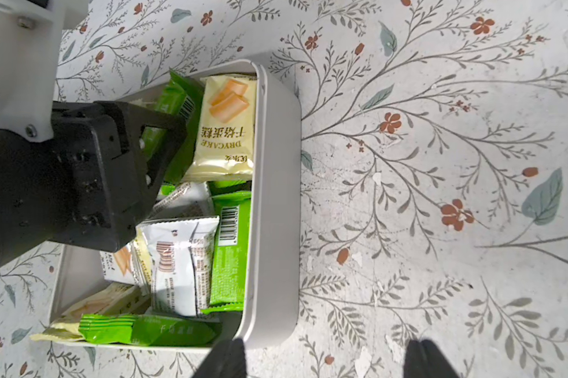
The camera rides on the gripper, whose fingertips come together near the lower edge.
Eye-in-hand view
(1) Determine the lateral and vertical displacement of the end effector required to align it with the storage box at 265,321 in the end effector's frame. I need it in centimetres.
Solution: To line the gripper up with the storage box at 265,321 in its own frame, it should move 4 centimetres to the left and 11 centimetres down.
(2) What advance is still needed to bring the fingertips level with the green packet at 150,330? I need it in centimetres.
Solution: Around 11 centimetres to go.
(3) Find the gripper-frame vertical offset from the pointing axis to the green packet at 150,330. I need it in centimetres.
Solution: For the arm to point straight at the green packet at 150,330, its up/down shift in the end effector's frame is 12 centimetres down.
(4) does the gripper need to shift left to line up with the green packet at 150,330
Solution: Yes
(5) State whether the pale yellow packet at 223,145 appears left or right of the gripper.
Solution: I'm going with left.
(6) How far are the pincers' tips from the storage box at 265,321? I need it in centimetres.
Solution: It measures 16 centimetres.
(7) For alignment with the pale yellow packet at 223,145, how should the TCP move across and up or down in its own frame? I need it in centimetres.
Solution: It's 8 centimetres to the left and 4 centimetres down in the gripper's frame.
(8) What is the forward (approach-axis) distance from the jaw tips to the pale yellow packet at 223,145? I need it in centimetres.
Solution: About 18 centimetres, forward only.
